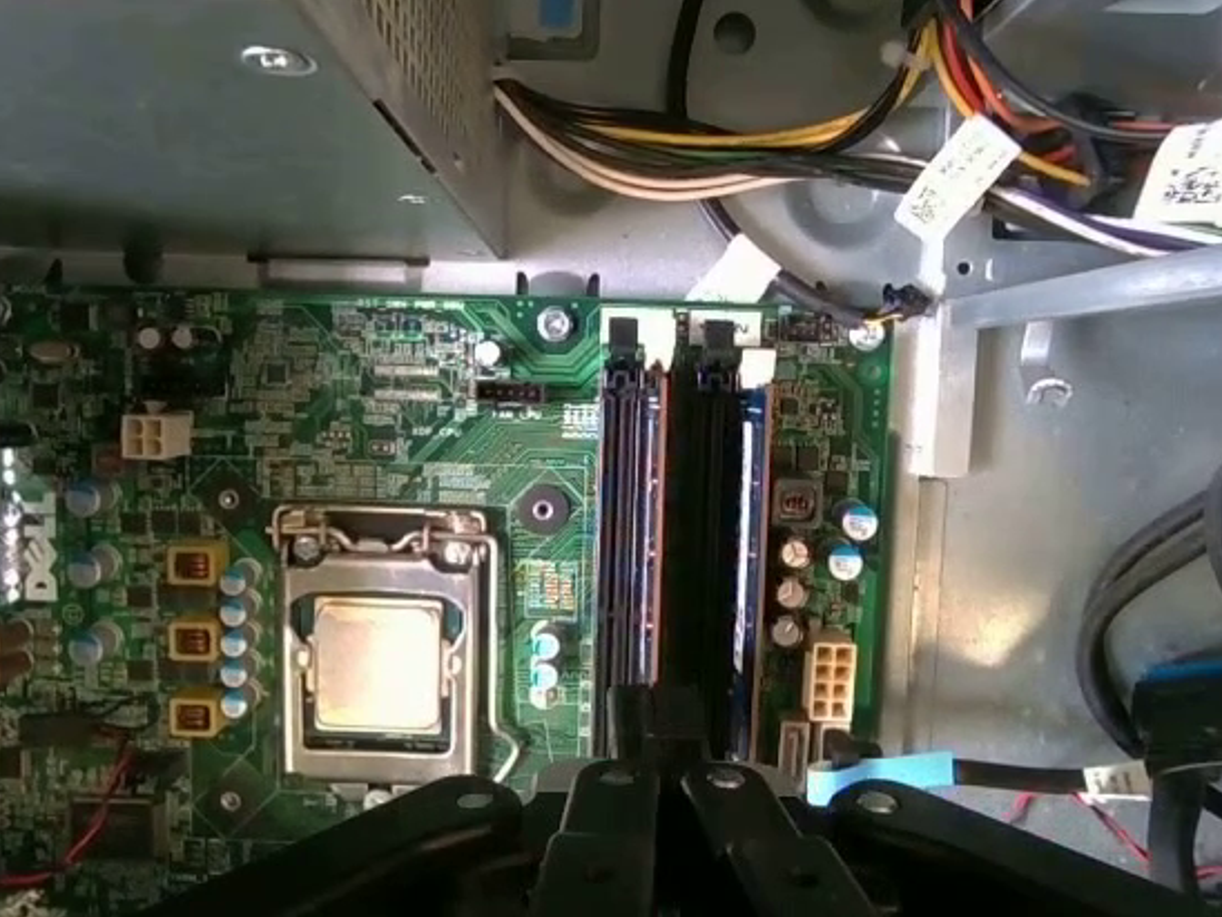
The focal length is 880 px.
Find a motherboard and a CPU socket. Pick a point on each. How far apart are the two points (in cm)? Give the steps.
Motherboard: at (237, 565), depth ~ 20.8 cm
CPU socket: at (391, 587), depth ~ 20.6 cm
Gap in the image plane ~ 3.7 cm
Depth gap = 20.8 - 20.6 = 0.2 cm
Total distance = sqrt(gap in the image plane**2 + depth gap**2) = sqrt(3.7**2 + 0.2**2) = 3.7 cm
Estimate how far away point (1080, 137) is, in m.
0.185
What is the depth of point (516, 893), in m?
0.105
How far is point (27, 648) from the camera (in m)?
0.214
